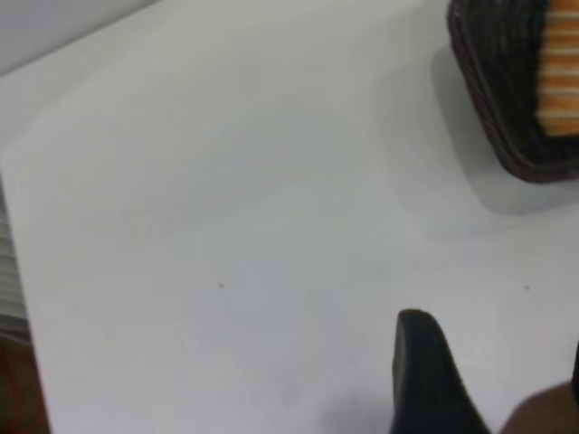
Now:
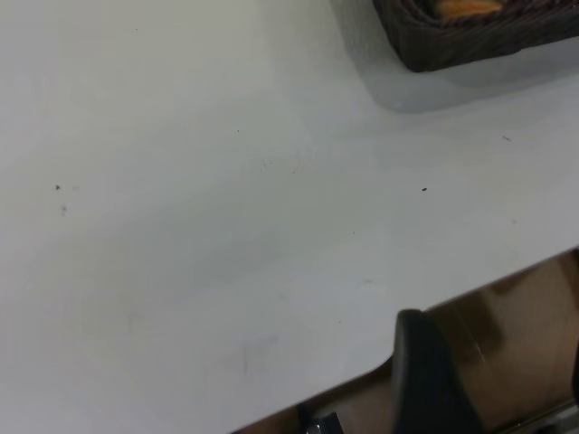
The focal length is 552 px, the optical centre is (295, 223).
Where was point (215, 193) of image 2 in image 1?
[344, 291]
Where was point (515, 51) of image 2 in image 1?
out of view
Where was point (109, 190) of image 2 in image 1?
[259, 287]
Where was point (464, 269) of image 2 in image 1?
[564, 364]
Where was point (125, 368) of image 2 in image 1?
out of view
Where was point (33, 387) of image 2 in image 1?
out of view
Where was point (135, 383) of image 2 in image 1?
out of view
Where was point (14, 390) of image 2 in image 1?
out of view
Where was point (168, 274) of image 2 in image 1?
[309, 360]
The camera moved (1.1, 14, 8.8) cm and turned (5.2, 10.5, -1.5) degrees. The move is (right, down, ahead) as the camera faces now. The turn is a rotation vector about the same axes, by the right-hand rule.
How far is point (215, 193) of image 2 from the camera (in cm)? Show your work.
Match in image 1: (344, 291)
Lens distortion: small
With the camera's turn undone = (344, 291) rotated by (-5.2, -10.5, 1.5) degrees = (240, 343)
Shift in y = 343 - 193 = 150 px
Pixels from centre = 343 - 223 = 120 px
Depth = (focal length * move down - pixels from centre * move ahead) / shift = (552 * 14 - 120 * 8.8) / 150 = (7728 - 1056) / 150 = 6672 / 150 = 44.5 cm
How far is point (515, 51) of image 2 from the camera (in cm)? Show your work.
Match in image 1: out of view, so can't triangulate
Estimated depth ~ 48.4 cm
